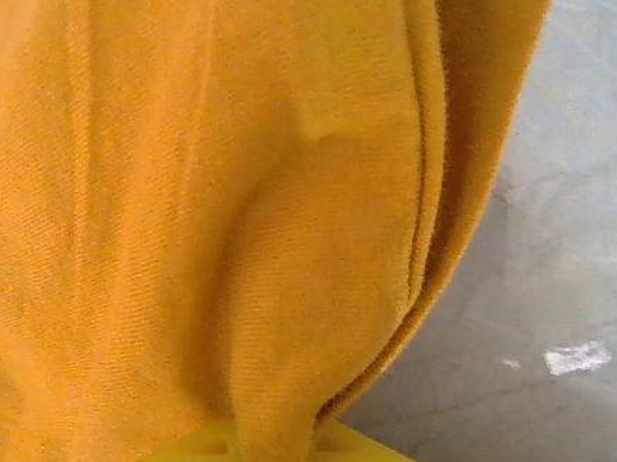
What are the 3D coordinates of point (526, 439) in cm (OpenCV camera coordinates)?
(4.9, 4.7, 12.7)

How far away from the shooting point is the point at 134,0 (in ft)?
0.319

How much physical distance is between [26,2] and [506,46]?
0.088 m

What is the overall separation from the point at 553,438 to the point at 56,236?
0.375 ft

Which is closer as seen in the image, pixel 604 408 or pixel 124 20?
pixel 124 20

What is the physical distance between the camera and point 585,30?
4.07 inches

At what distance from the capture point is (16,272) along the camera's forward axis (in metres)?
0.108

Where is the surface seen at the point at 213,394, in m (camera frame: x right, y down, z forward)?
(-0.018, 0.031, 0.105)

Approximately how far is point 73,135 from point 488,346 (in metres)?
0.095

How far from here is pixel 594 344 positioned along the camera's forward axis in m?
0.119

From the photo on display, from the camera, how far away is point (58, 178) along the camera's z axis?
0.338ft

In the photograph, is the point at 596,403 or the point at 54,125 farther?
the point at 596,403

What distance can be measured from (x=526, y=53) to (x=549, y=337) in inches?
2.28

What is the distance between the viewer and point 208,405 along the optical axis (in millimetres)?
105

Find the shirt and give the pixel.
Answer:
(243, 223)

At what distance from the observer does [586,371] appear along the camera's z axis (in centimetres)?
12.1

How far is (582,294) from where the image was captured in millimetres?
117
